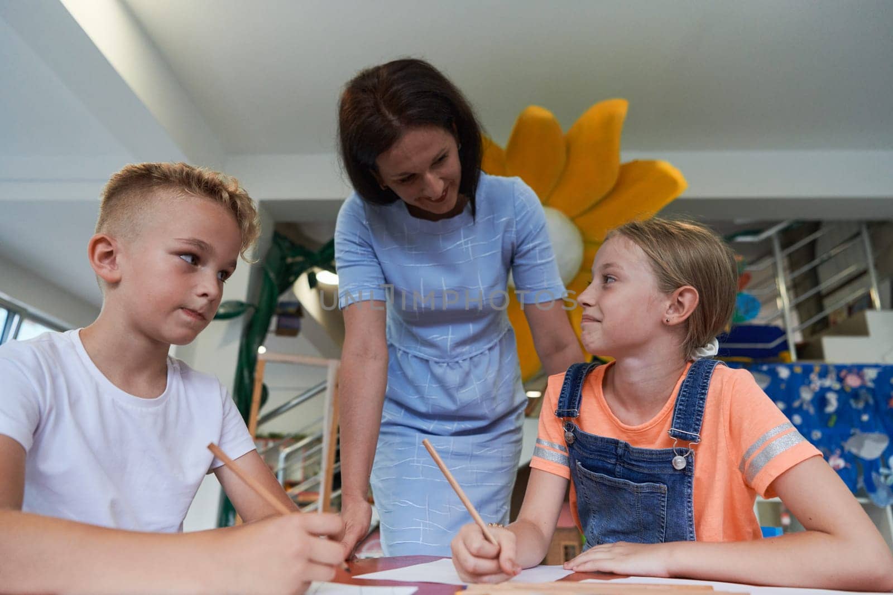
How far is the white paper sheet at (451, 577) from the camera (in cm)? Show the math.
Edges: (355, 577), (571, 573)
True size ≈ 22.3 cm
Size in the image = √((571 - 355)² + (577 - 573)²) = 216 px
Focal length ≈ 680 px
Distance from the camera = focal length · true size / size in the image = 680 · 22.3 / 216 = 70.2 cm
